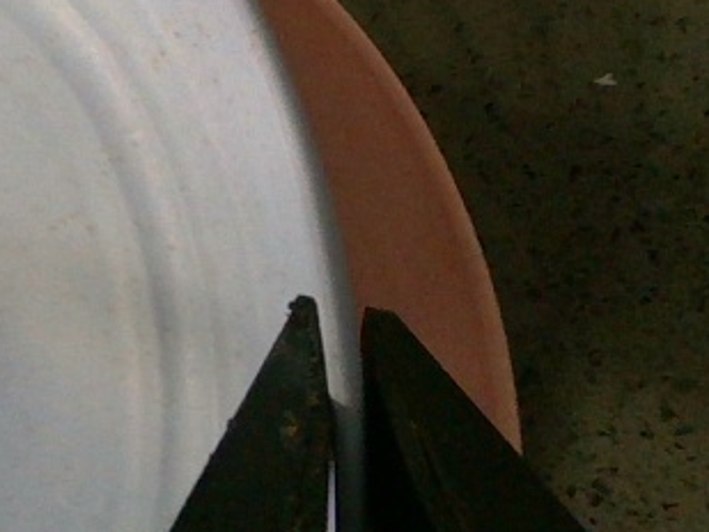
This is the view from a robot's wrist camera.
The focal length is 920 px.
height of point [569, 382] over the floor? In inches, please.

Approx. 0.0 inches.

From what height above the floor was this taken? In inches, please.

Approx. 6.5 inches.

